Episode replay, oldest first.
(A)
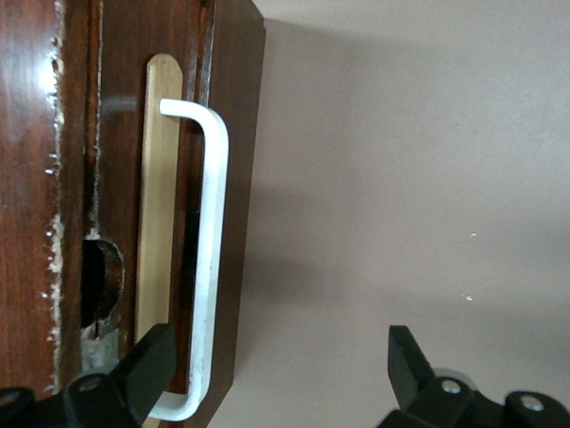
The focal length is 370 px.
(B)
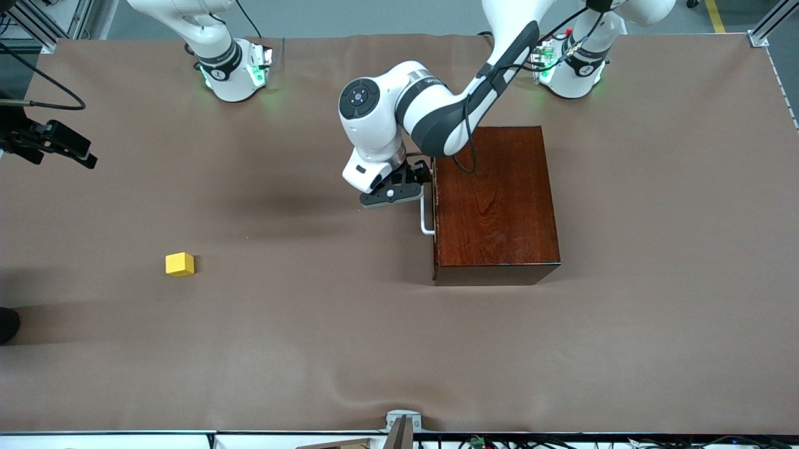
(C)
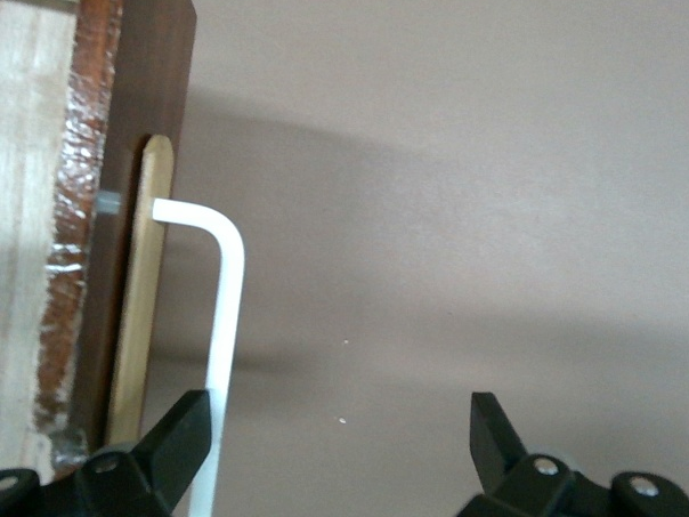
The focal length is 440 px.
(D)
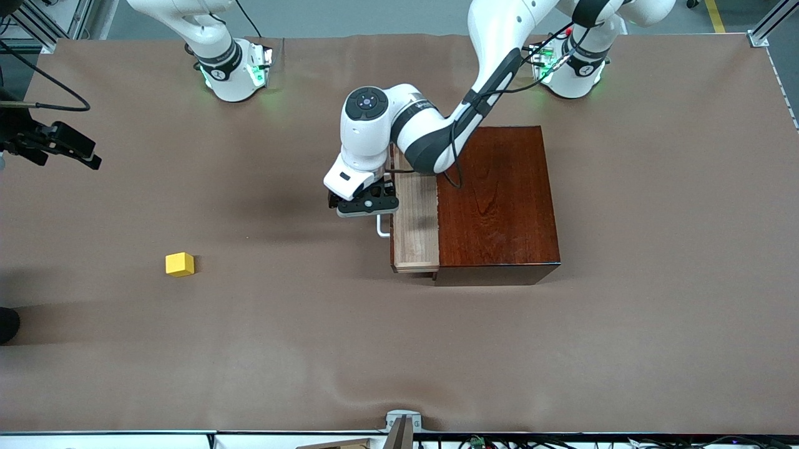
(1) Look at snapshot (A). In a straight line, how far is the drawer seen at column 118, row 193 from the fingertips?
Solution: 9.7 centimetres
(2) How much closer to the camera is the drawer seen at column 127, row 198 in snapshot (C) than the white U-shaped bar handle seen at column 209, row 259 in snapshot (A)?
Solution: 5.3 centimetres
